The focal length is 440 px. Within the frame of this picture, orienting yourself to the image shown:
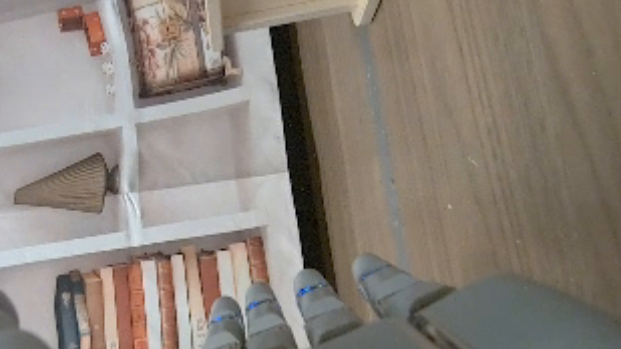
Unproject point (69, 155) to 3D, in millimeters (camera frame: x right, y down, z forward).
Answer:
(-301, -26, 516)

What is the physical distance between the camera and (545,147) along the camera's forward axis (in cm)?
19.0

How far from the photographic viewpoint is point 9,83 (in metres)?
0.527

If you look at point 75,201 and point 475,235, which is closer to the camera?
point 475,235

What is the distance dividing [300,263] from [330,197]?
76 mm

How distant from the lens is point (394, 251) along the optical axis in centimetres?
34.4

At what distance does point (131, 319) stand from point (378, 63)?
0.348 m

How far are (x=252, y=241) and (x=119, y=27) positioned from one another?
0.304m

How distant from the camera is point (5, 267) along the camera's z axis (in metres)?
0.459

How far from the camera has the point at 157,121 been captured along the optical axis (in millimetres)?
542

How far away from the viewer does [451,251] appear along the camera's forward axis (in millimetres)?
262

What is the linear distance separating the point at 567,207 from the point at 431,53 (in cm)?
11.4

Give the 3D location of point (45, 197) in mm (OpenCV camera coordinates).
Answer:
(-323, 21, 490)

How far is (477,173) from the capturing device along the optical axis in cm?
23.4

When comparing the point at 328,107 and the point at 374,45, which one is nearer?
the point at 374,45

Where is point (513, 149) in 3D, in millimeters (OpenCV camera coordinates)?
(76, -7, 207)

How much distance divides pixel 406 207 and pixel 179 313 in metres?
0.284

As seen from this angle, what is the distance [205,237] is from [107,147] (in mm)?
167

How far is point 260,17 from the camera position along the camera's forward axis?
0.321 meters

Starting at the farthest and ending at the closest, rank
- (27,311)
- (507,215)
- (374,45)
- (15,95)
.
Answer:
(15,95)
(27,311)
(374,45)
(507,215)

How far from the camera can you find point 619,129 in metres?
0.159

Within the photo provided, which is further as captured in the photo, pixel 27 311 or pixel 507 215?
pixel 27 311

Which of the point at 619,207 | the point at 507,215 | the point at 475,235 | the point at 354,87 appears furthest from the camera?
the point at 354,87
